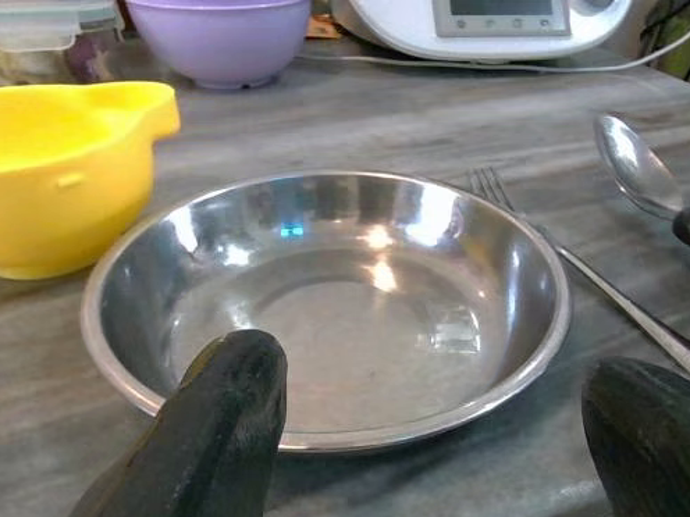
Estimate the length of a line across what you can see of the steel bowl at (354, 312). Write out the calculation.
Actual size ≈ 15.4 cm
Edge pixels: (82, 312), (569, 312)
Size in the image = 569 − 82 = 487 px
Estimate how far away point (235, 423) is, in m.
0.073
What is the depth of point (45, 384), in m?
0.192
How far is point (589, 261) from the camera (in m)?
0.264
